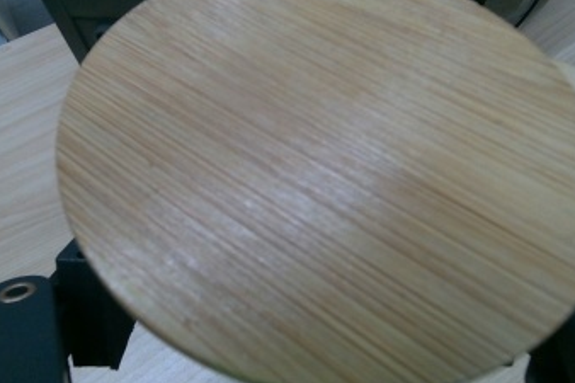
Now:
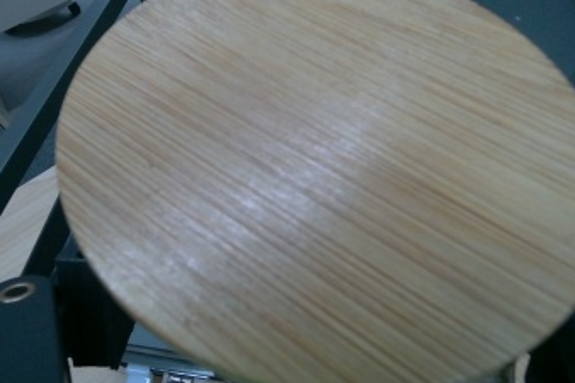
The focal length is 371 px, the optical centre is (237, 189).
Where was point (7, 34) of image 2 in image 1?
out of view
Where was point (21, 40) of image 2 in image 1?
out of view
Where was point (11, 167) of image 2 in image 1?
out of view
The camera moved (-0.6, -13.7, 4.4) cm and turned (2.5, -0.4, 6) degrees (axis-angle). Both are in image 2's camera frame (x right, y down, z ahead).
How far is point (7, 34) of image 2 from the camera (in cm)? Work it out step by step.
Same point in image 1: out of view, so can't triangulate
Estimated depth ≈ 171.9 cm
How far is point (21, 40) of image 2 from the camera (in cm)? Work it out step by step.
Same point in image 1: out of view, so can't triangulate
Estimated depth ≈ 167.5 cm
